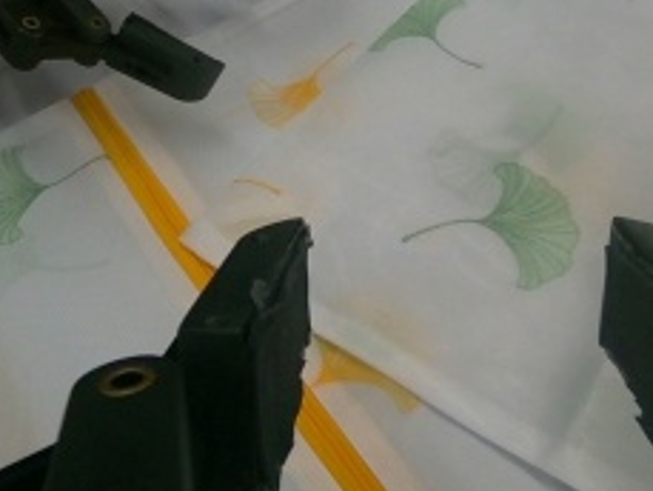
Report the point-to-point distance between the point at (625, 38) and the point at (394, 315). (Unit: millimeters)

My estimate is 169 millimeters.

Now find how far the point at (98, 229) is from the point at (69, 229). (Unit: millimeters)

Around 12 millimeters, point to point.

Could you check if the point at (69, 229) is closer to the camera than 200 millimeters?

no

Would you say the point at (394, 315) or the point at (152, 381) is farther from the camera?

It would be the point at (394, 315).

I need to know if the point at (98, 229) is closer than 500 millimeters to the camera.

yes

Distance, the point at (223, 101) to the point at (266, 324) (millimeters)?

Around 228 millimeters, point to point.

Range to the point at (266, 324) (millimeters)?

The depth is 76 millimeters.

